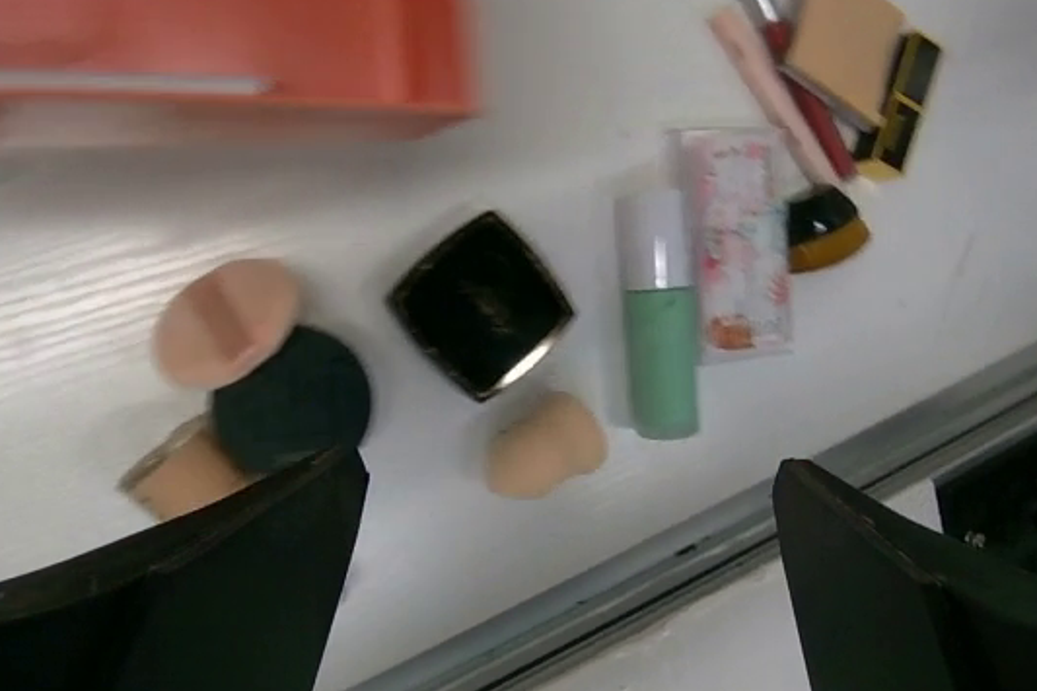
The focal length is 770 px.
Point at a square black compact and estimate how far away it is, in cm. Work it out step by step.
Position in the image: (485, 308)
Edges: (432, 249), (533, 362)
Span in the image = sqrt((533 - 432)^2 + (362 - 249)^2) = 152 px
Physical span: about 6.6 cm
Distance from the camera = focal length * physical span / span in the image = 770 * 6.6 / 152 = 33.4 cm
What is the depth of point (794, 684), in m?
0.434
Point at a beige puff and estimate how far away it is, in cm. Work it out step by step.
Position in the image: (559, 444)
Edges: (496, 493), (592, 417)
Span in the image = sqrt((592 - 496)^2 + (493 - 417)^2) = 122 px
Physical span: about 5.6 cm
Distance from the camera = focal length * physical span / span in the image = 770 * 5.6 / 122 = 35.3 cm
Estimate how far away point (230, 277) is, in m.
0.295
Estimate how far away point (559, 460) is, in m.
0.340
